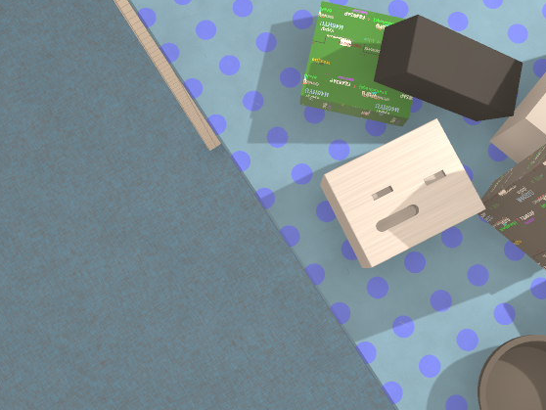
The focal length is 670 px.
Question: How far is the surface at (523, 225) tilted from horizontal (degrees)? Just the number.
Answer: 75

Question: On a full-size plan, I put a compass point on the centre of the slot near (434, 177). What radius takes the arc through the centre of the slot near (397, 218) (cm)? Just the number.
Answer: 4.1

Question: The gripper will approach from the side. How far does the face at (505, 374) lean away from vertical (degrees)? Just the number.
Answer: 90

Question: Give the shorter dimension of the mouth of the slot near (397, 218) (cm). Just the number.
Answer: 0.8

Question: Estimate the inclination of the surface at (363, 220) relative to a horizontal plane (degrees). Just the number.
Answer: 0

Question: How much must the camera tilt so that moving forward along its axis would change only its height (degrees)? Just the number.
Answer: 6

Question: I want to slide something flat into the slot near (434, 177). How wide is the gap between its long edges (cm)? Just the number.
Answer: 0.5

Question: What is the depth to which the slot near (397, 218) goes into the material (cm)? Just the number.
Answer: 1.2

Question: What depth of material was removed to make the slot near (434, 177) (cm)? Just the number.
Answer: 0.5

